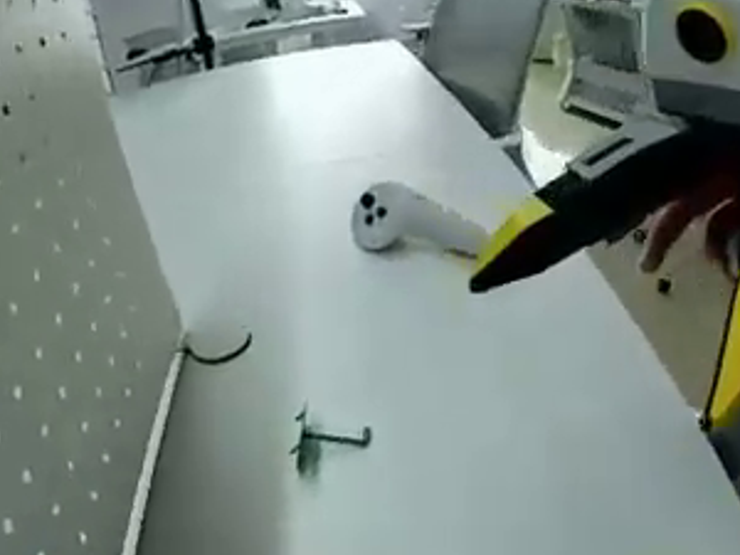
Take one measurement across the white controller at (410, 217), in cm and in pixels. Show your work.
True size ≈ 10.8 cm
Edge pixels: (354, 215), (470, 221)
Apparent size = √((470 - 354)² + (221 - 215)²) = 116 px
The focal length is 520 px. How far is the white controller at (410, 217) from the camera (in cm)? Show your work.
Depth = focal length × true size / apparent size = 520 × 10.8 / 116 = 48.4 cm
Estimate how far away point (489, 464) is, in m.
0.288
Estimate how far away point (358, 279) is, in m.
0.450
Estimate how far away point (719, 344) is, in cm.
130.2
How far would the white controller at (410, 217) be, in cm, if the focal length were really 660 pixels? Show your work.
Depth = focal length × true size / apparent size = 660 × 10.8 / 116 = 61.4 cm
